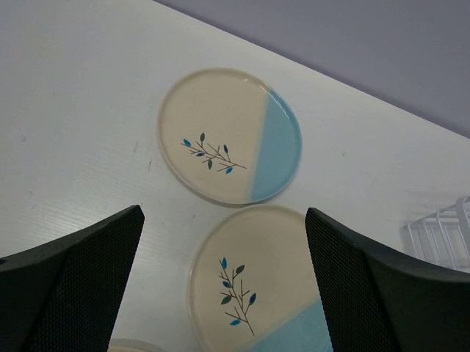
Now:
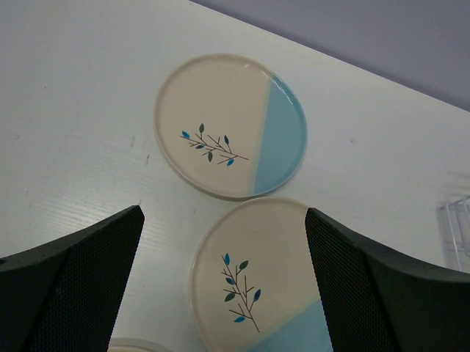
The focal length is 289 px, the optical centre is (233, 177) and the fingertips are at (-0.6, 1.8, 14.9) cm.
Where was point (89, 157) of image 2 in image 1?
[93, 160]
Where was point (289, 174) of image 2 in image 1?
[284, 184]
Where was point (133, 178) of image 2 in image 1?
[135, 182]
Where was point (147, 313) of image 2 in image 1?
[145, 314]
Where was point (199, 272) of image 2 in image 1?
[197, 275]
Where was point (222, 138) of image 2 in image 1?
[221, 147]
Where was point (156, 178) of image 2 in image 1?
[157, 183]
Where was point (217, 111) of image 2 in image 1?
[217, 121]
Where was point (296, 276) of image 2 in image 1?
[290, 281]
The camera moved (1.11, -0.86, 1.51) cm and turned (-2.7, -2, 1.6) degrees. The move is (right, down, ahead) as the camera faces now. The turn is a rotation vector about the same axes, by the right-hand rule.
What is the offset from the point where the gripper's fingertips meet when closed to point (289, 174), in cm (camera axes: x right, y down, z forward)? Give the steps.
Match in image 1: (284, 184)
Lens distortion: small
Without the rotation = (284, 184) rotated by (2.7, 2, -1.6) degrees = (294, 169)
Disparity in x = 294 - 289 = 5 px, too small to triangulate
Depth by eye ≈ 38.2 cm
Right of the camera = (x - centre x) × depth / focal length = (289 - 233) × 38.2 / 289 = 7.4 cm
Down from the camera = (y - centre y) × depth / focal length = (174 - 177) × 38.2 / 289 = -0.4 cm
Offset = (right, down, depth) - fingertips = (7.4, -0.4, 38.2) - (-0.6, 1.8, 14.9) = (8.0, -2.2, 23.3) cm
Between the fingers? no
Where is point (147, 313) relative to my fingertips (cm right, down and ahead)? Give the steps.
Match in image 1: (145, 314)
Lens distortion: small
Without the rotation = (145, 314) rotated by (2.7, 2, -1.6) degrees = (161, 299)
Disparity in x = 161 - 147 = 14 px
Pixels from centre = 161 - 233 = -72 px
Depth = (focal length × move right - pixels from centre × move ahead) / disparity = (289 × 1.11 - (-72) × 1.51) / 14 = (320.79 - (-108.72)) / 14 = 429.51 / 14 = 30.7 cm
Right of the camera ≈ -9.3 cm
Down from the camera ≈ 14.6 cm
Offset = (right, down, depth) - fingertips = (-9.3, 14.6, 30.7) - (-0.6, 1.8, 14.9) = (-8.7, 12.8, 15.8) cm
Between the fingers? no
